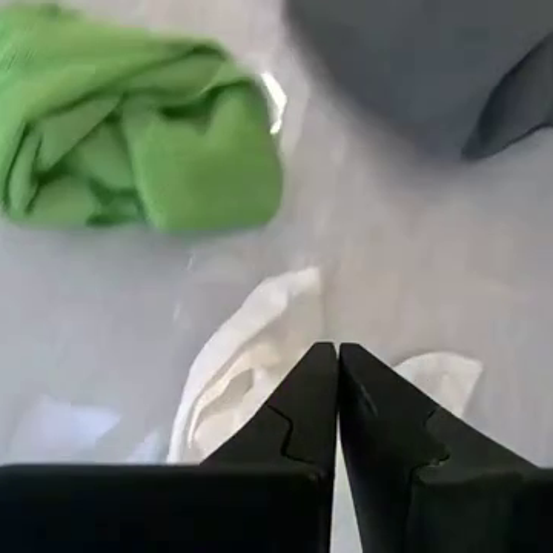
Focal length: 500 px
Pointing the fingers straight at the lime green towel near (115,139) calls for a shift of 4 inches left and 1 inch up.
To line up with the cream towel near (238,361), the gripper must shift left.
